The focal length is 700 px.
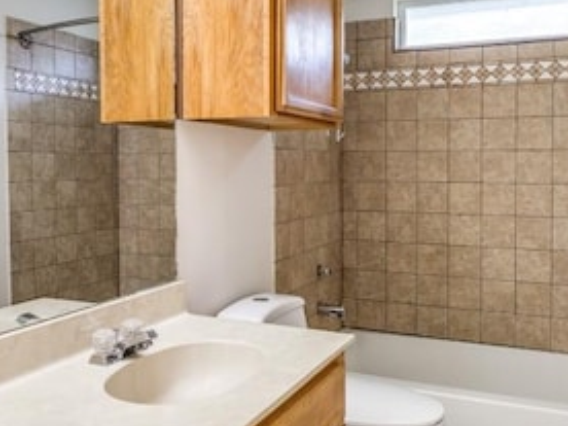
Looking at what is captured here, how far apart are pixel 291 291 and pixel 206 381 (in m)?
1.26

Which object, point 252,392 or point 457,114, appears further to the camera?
point 457,114

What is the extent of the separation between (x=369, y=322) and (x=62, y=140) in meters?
2.45

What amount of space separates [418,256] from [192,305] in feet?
5.95

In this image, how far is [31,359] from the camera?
54.5 inches

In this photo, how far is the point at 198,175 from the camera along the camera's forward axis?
83.3 inches

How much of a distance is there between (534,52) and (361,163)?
3.03ft

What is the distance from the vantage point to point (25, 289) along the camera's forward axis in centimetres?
142

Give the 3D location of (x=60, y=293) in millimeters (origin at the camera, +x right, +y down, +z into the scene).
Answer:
(-507, 181, 1522)

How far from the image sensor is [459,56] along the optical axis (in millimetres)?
3521

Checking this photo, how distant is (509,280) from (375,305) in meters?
0.66

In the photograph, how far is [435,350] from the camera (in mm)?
3530

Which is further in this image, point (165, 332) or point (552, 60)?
point (552, 60)

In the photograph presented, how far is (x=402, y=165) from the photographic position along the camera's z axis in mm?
3637

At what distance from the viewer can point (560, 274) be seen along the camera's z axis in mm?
3395

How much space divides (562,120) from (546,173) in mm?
245

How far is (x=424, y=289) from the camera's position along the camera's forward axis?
362cm

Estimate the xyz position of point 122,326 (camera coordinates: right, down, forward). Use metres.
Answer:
(-0.37, 0.26, 1.56)

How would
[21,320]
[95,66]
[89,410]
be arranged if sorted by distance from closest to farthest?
1. [89,410]
2. [21,320]
3. [95,66]

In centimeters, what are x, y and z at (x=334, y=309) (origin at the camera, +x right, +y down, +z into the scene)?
(21, 42, 297)

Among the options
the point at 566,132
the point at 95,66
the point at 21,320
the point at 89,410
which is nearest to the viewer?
the point at 89,410

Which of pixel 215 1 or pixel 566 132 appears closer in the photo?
pixel 215 1

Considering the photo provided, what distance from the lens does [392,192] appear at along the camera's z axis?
3661mm
